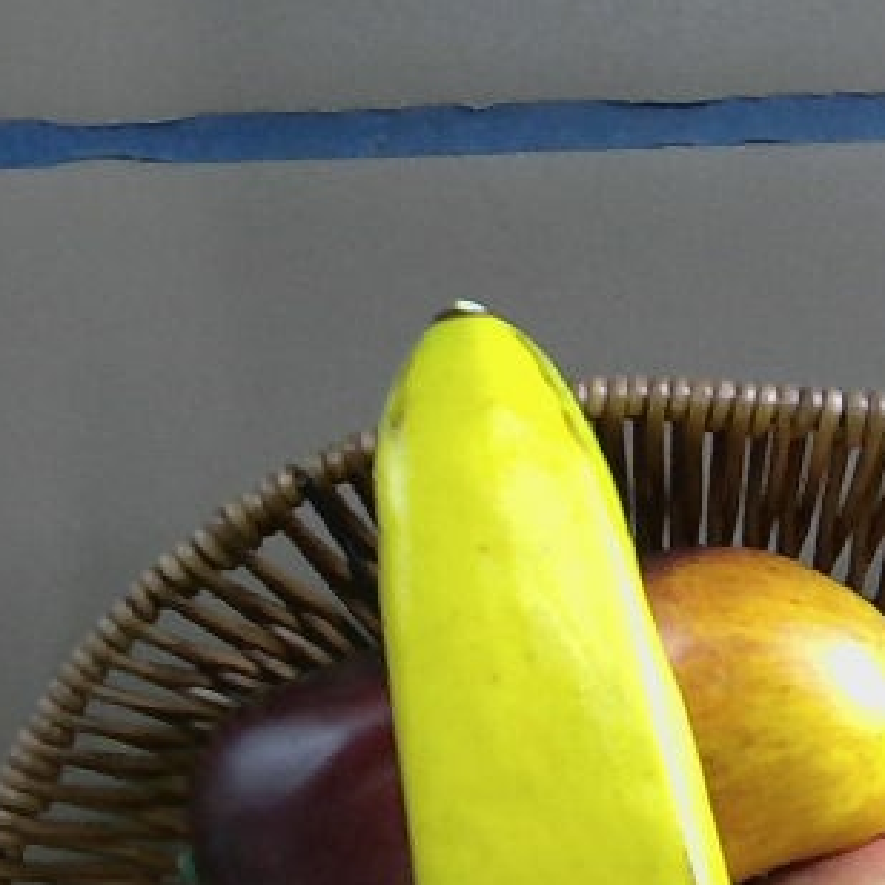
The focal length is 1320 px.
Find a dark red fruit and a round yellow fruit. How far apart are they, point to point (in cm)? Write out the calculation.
Dark red fruit: at (293, 789), depth ≈ 20.5 cm
Round yellow fruit: at (817, 711), depth ≈ 19.9 cm
Difference across the image ≈ 8.1 cm
Depth difference = 20.5 − 19.9 = 0.6 cm
Straight-line distance = √(difference across the image² + depth difference²) = √(8.1² + 0.6²) = 8.1 cm
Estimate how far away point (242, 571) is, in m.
0.24
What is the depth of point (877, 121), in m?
0.26
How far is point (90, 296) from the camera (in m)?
0.27
